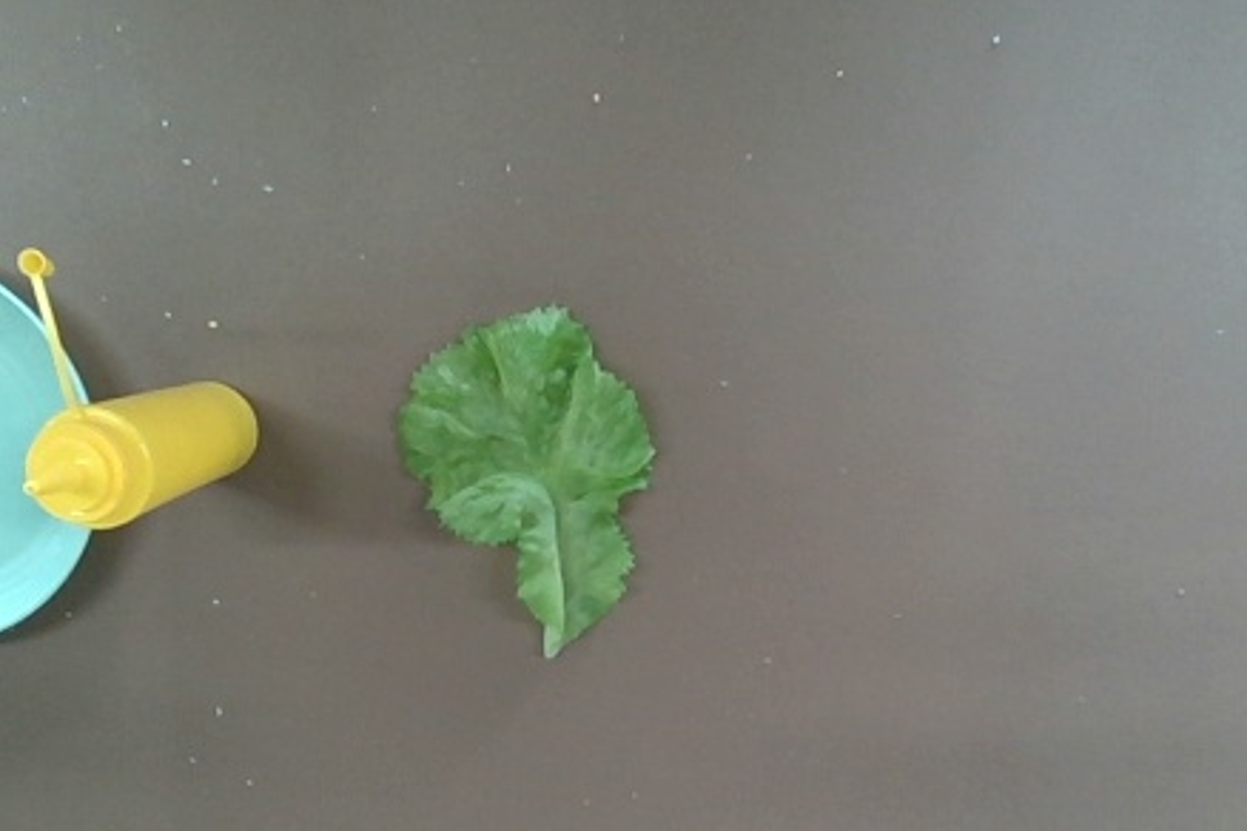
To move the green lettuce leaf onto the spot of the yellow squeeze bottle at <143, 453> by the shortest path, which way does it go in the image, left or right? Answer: left
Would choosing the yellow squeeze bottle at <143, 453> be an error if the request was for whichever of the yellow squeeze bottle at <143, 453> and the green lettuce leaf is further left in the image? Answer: no
